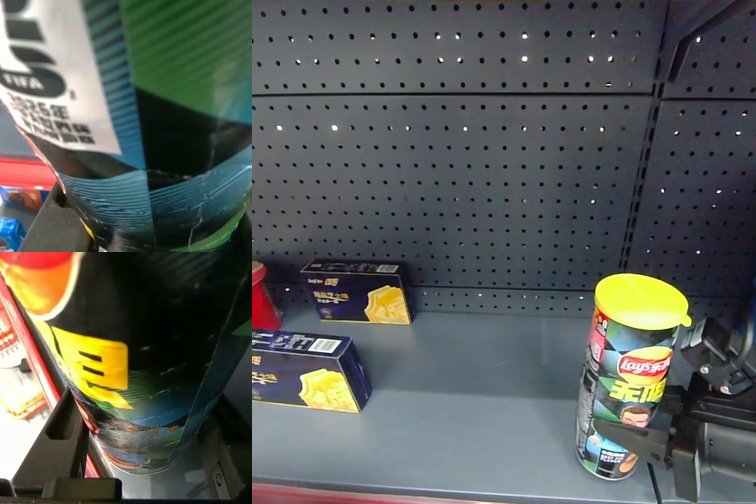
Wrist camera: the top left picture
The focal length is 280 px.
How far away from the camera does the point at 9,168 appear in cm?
36.8

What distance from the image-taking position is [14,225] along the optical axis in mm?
630

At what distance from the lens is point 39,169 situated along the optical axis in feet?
1.189

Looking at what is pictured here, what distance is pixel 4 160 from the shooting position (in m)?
0.366

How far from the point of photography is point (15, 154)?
0.368 m
